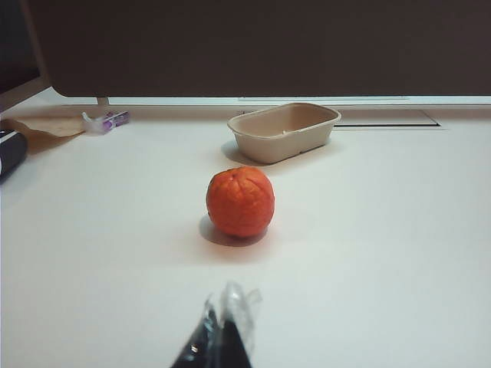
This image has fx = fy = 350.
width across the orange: 0.067 m.
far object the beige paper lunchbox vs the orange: The beige paper lunchbox.
